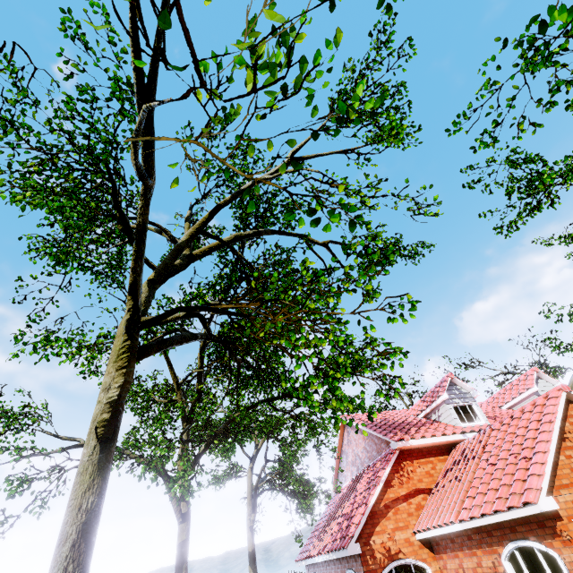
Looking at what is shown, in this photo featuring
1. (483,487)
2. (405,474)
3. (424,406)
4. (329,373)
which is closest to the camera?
(329,373)

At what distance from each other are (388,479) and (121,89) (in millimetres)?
16191

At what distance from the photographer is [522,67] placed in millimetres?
5141

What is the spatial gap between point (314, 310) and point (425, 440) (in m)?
11.1

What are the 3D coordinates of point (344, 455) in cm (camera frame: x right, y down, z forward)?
(385, 1124, 1908)

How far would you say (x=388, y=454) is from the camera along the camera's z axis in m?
13.1

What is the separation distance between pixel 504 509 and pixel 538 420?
313 cm

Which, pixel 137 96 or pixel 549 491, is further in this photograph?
pixel 549 491

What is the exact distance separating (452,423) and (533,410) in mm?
5746

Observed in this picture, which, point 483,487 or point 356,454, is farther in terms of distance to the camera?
point 356,454

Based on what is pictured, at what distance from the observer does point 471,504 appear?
9008 millimetres

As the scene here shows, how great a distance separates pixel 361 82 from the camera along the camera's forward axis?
2.83 m

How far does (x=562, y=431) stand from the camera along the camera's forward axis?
8.48 metres

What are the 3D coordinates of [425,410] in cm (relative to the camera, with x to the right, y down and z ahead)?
(803, 715, 1652)

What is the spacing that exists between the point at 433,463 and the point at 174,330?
1285 centimetres

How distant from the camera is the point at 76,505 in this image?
417 cm

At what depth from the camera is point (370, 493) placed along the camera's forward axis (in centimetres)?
1164

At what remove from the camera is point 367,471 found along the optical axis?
48.6 ft

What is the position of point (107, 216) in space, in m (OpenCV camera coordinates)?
(-5.32, -2.09, 8.53)

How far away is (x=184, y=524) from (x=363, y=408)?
1070 cm

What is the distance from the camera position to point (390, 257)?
16.5 ft

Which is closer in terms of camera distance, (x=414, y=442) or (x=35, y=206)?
(x=35, y=206)

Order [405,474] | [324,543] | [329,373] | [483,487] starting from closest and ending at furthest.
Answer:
1. [329,373]
2. [483,487]
3. [405,474]
4. [324,543]
